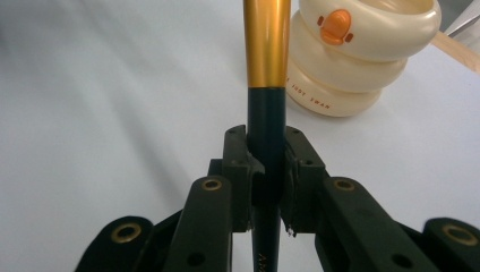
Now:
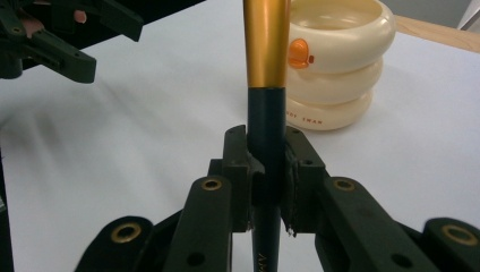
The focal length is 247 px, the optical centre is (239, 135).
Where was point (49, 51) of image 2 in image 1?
moved
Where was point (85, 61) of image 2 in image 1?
moved
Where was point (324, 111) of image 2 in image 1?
[334, 96]
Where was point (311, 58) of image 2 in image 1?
[350, 36]
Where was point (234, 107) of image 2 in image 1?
[236, 67]
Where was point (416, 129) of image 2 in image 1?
[409, 135]
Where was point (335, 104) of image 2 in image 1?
[347, 92]
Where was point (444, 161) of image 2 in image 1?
[428, 171]
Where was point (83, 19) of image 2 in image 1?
out of view
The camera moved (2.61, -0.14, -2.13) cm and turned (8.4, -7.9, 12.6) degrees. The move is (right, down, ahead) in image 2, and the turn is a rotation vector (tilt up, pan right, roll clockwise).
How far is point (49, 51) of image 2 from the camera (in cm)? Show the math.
Match in image 1: it moved, so can't triangulate
Depth by eye ≈ 16.5 cm
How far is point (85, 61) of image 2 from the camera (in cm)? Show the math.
Match in image 1: it moved, so can't triangulate
Depth by eye ≈ 16.8 cm
